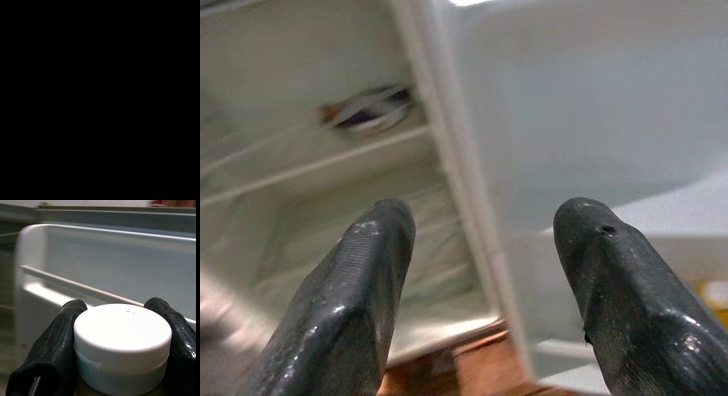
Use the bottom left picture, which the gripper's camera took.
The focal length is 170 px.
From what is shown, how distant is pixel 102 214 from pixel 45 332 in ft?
0.98

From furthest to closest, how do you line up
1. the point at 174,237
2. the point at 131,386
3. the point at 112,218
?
the point at 112,218, the point at 174,237, the point at 131,386

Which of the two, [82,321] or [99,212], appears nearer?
[82,321]

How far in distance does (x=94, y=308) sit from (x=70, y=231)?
0.31 metres

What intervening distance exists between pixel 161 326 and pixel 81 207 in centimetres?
34.1

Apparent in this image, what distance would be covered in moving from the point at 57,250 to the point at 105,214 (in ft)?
0.45

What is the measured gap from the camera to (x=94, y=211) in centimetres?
31.7

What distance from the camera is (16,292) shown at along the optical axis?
1.202 feet

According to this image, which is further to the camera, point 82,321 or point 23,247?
point 23,247

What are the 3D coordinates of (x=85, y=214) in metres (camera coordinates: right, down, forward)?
(-0.025, -0.170, 0.329)

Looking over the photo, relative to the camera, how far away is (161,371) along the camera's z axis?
0.06 m

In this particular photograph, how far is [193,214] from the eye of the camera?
0.23 m

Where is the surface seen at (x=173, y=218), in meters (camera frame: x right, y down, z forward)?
(0.116, -0.122, 0.245)

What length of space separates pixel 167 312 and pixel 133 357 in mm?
34

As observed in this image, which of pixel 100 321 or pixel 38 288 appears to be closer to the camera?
pixel 100 321

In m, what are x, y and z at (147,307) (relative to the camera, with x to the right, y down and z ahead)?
(0.029, 0.005, 0.095)

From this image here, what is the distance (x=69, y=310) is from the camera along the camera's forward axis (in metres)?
0.08

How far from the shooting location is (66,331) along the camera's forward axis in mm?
65

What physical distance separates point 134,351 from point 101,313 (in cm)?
2.5

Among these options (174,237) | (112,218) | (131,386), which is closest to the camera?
(131,386)

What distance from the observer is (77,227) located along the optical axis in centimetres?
32.9

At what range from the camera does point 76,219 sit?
345mm

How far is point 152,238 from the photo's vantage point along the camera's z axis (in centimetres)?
25.1
